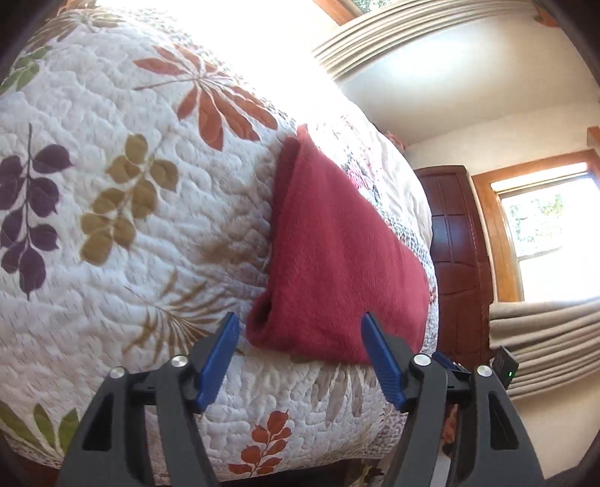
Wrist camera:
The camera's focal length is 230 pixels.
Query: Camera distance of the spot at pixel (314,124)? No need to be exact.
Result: 736 millimeters.
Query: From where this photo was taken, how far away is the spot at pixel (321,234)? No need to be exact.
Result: 227 millimeters.
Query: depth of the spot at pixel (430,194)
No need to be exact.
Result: It's about 1392 millimeters away.
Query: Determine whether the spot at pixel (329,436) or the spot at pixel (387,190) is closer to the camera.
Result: Should be the spot at pixel (329,436).
